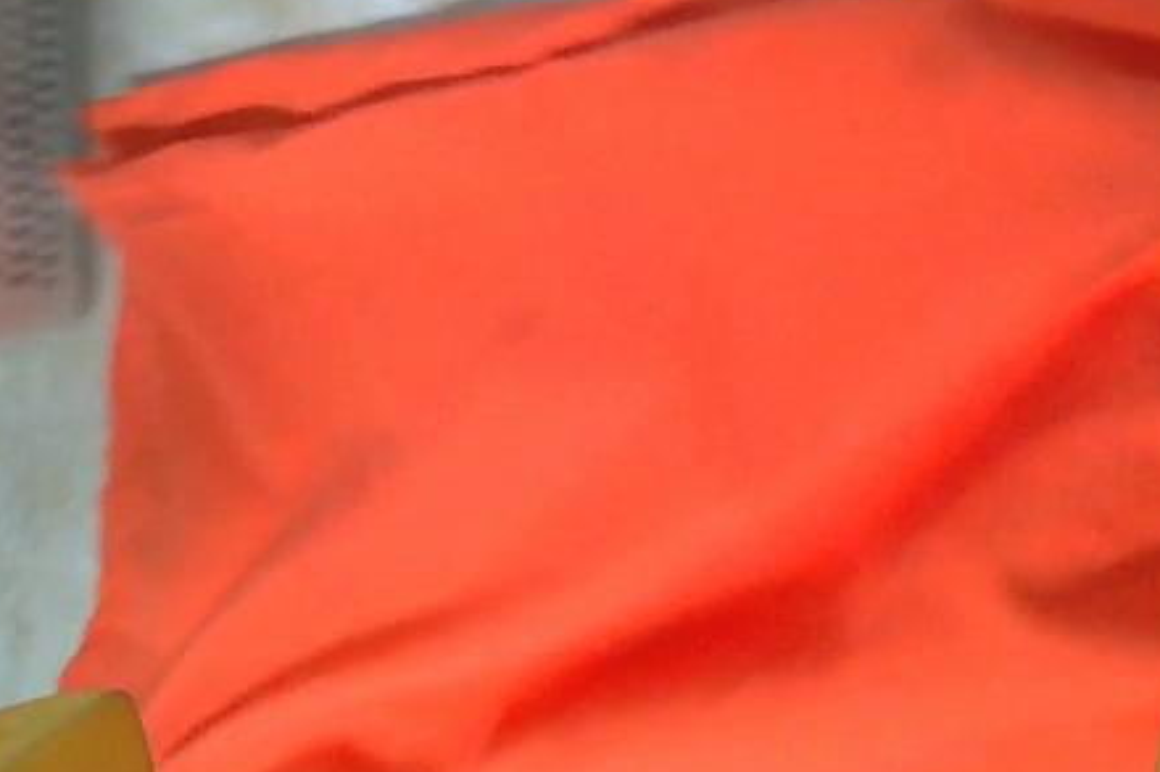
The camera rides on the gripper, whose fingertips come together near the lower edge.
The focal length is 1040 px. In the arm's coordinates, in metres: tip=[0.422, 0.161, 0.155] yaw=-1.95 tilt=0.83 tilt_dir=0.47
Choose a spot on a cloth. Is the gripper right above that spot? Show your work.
Cloth: pixel (715, 443)
Where the gripper would land: (1069, 574)
Gap right in the picture ≈ -0.072 m
Gap up in the picture ≈ 0.023 m
Picture right, in the arm's axes = (cos(yaw), sin(yaw)) = (cos(-1.95), sin(-1.95)) = (-0.370, -0.929)
Picture up, in the arm's axes = (-sin(yaw), cos(yaw)) = (0.929, -0.370)
Move = gap right × picture right + gap up × picture up = -0.072 × (-0.370, -0.929) + 0.023 × (0.929, -0.370) = (0.048, 0.058) m
New position = tip + move = (0.422, 0.161) + (0.048, 0.058) = (0.470, 0.219) m
Distance to move = √(0.048² + 0.058²) = 0.075 m
Lined up (within 0.02 m)? 0.075 ≥ 0.02, so no
